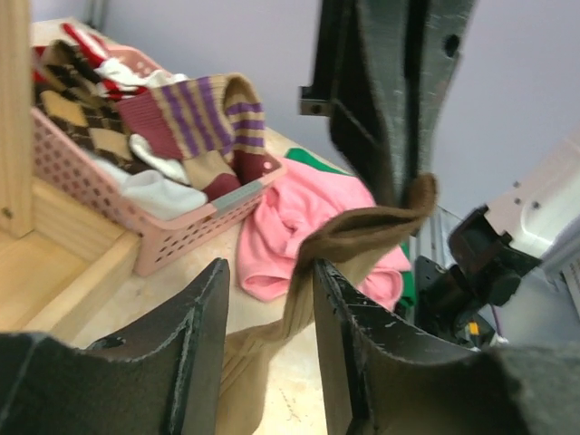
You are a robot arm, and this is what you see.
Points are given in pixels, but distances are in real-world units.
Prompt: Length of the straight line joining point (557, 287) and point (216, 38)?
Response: 798 millimeters

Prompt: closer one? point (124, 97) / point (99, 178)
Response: Point (99, 178)

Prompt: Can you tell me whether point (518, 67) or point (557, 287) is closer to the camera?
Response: Point (518, 67)

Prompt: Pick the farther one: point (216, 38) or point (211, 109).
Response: Point (216, 38)

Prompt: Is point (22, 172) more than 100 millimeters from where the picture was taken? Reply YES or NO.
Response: YES

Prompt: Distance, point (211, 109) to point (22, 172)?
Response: 177 millimeters

